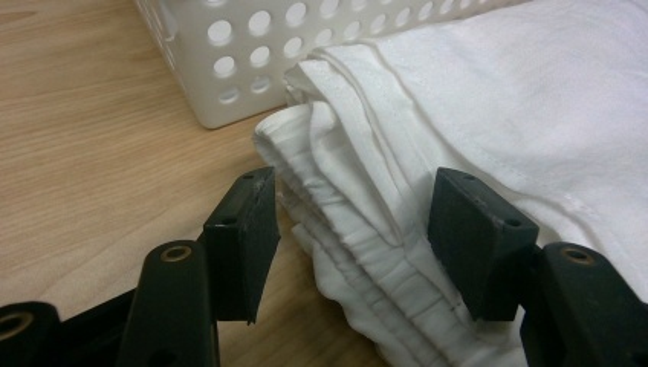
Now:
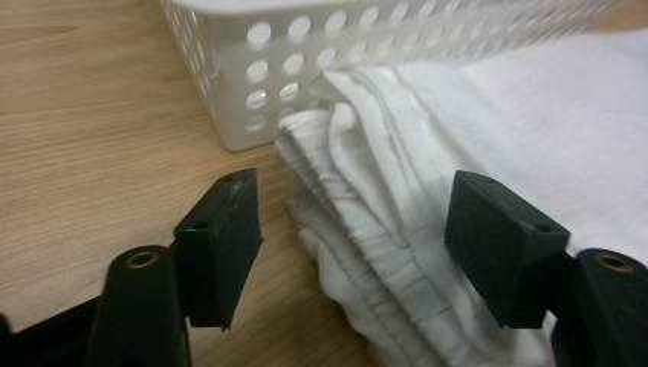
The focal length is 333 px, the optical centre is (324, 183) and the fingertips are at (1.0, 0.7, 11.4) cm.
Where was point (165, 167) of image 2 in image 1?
[139, 150]
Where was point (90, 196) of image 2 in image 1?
[61, 185]
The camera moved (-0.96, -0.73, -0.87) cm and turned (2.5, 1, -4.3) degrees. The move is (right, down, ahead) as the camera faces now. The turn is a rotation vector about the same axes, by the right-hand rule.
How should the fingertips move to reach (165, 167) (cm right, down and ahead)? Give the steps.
In image 1: (139, 150)
Lens distortion: small
Corrected for the turn = (139, 150) rotated by (-2.5, -1, 4.3) degrees = (135, 150)
Parallax in x = 135 - 165 = -30 px
Pixels from centre = 135 - 324 = -189 px
Depth = (focal length × move right - pixels from centre × move ahead) / parallax = (333 × (-0.96) - (-189) × (-0.87)) / (-30) = (-319.68 - 164.43) / (-30) = -484.11 / (-30) = 16.1 cm
Right of the camera = (x - centre x) × depth / focal length = (165 - 324) × 16.1 / 333 = -7.7 cm
Down from the camera = (y - centre y) × depth / focal length = (167 - 183) × 16.1 / 333 = -0.8 cm
From the fingertips = (right, down, depth) - fingertips = (-7.7, -0.8, 16.1) - (1.0, 0.7, 11.4) = (-8.7, -1.5, 4.7) cm
If I closed now, would that point be between the fingertips? no
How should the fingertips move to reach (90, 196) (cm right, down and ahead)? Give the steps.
In image 1: (61, 185)
Lens distortion: small
Corrected for the turn = (61, 185) rotated by (-2.5, -1, 4.3) degrees = (52, 179)
Parallax in x = 52 - 90 = -38 px
Pixels from centre = 52 - 324 = -272 px
Depth = (focal length × move right - pixels from centre × move ahead) / parallax = (333 × (-0.96) - (-272) × (-0.87)) / (-38) = (-319.68 - 236.64) / (-38) = -556.32 / (-38) = 14.6 cm
Right of the camera = (x - centre x) × depth / focal length = (90 - 324) × 14.6 / 333 = -10.3 cm
Down from the camera = (y - centre y) × depth / focal length = (196 - 183) × 14.6 / 333 = 0.6 cm
From the fingertips = (right, down, depth) - fingertips = (-10.3, 0.6, 14.6) - (1.0, 0.7, 11.4) = (-11.3, -0.1, 3.2) cm
If I closed now, would that point be between the fingertips? no
